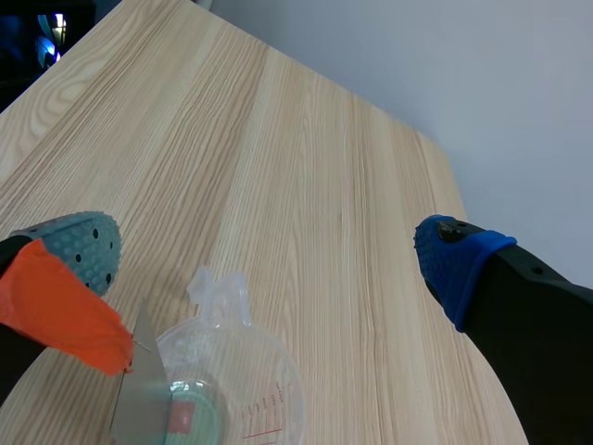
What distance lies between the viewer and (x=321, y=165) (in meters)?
0.495

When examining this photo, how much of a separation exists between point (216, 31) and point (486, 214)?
2.005ft

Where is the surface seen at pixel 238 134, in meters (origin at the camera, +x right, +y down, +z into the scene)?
(-0.077, -0.105, 0.444)

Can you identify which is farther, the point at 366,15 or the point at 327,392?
the point at 366,15

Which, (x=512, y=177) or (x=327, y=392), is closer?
(x=327, y=392)

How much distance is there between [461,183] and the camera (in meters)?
0.744

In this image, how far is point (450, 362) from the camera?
40.7 centimetres

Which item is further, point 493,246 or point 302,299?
point 302,299

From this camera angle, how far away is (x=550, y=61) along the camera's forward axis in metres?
0.582

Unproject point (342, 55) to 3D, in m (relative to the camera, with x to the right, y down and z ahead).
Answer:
(0.085, -0.350, 0.764)

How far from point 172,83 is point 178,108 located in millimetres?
44

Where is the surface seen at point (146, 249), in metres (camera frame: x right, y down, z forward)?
(-0.129, 0.024, 0.301)

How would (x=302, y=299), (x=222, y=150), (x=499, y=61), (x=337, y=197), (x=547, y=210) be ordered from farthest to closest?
(x=547, y=210)
(x=499, y=61)
(x=337, y=197)
(x=222, y=150)
(x=302, y=299)

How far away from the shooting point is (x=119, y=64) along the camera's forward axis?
0.410 metres

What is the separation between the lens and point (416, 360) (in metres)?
0.383

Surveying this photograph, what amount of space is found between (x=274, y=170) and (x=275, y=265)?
0.133 meters

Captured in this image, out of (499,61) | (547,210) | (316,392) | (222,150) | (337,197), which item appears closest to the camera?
(316,392)

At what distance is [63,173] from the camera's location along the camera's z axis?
0.302 m

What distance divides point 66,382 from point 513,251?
259mm

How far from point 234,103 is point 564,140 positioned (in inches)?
22.02

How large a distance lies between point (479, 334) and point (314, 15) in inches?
32.18

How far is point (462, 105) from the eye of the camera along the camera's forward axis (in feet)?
2.240

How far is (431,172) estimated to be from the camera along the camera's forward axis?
654 millimetres
